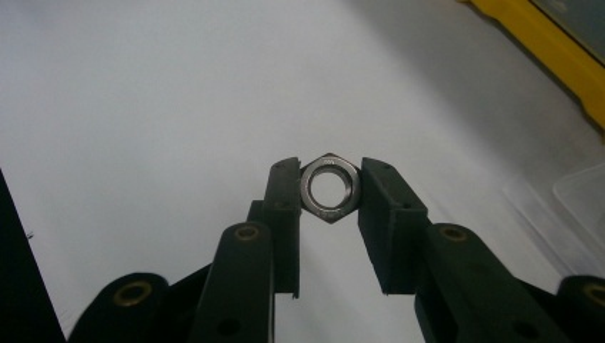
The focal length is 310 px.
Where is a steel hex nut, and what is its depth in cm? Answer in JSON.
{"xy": [330, 163], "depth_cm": 10.3}
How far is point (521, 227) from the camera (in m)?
0.179
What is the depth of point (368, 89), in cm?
20.5
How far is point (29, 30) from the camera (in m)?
0.206
